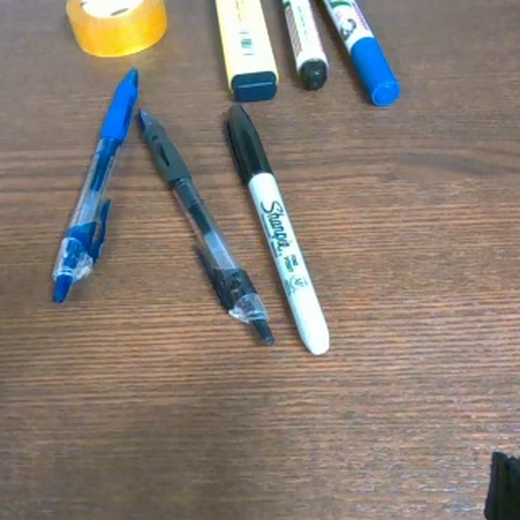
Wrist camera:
Camera view: the blue pen at <96, 179> left or right of the gripper?
Left

How would you describe where the black pen at <201, 222> is, relative to the fingers, on all three gripper axes?
Left by 1.8 centimeters, up by 0.2 centimeters, forward by 15.0 centimeters

I need the approach-axis distance from the fingertips to the white Sharpie marker.
13.9 centimeters

Does the white Sharpie marker appear on the right-hand side relative to the gripper? Return a boolean.
True

In its own camera frame, must the tool tip rise or drop to point straight at the blue pen at <96, 179>?
Up

